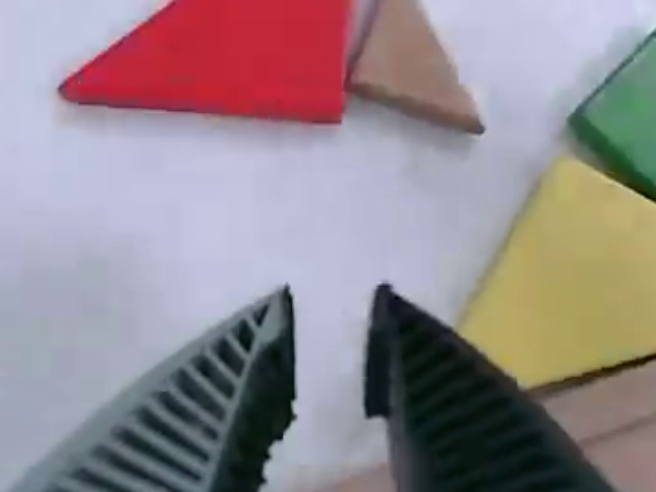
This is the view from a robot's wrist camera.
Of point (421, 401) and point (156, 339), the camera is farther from point (156, 339).
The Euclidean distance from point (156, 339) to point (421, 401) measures 96 mm.
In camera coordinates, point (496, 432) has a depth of 100 mm.
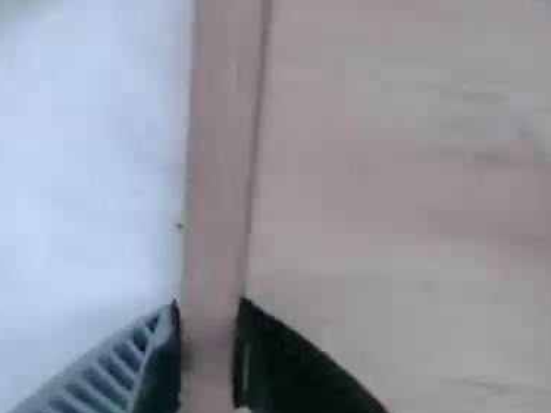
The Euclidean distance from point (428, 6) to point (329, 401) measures 59 mm.
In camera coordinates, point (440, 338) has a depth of 120 mm.
